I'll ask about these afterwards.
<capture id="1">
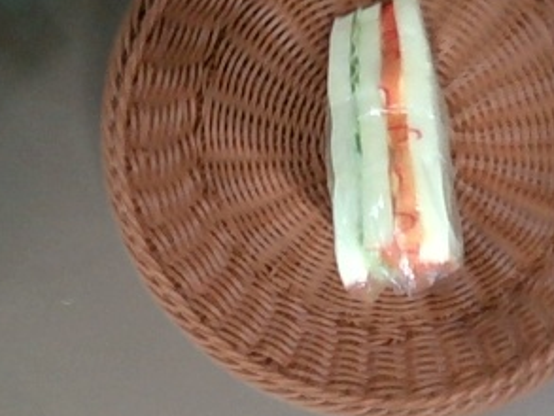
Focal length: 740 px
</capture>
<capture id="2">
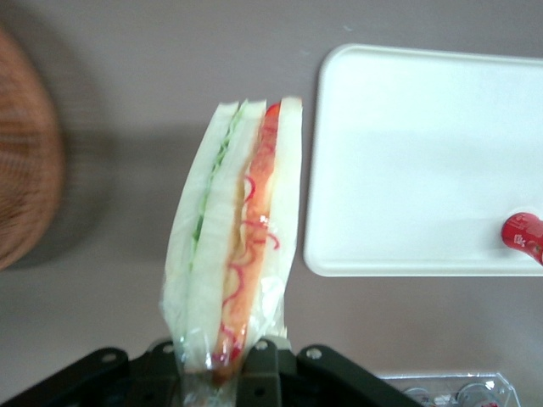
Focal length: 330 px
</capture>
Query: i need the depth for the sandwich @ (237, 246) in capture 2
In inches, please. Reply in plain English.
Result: Close to 5 inches.
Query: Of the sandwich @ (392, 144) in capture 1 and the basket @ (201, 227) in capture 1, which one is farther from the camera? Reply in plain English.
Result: My answer is the basket.
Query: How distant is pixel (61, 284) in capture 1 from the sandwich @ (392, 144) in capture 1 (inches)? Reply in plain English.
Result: The distance is about 10 inches.
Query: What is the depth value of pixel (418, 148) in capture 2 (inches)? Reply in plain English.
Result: 15 inches from the camera.
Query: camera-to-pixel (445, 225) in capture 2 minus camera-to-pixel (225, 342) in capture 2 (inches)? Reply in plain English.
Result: Roughly 12 inches farther from the camera.
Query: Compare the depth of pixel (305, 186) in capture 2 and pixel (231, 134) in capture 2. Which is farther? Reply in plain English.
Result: pixel (305, 186) in capture 2
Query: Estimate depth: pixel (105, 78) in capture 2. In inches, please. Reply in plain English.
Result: Roughly 13 inches from the viewpoint.
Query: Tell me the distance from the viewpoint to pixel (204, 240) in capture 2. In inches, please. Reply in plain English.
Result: About 5 inches from the camera.
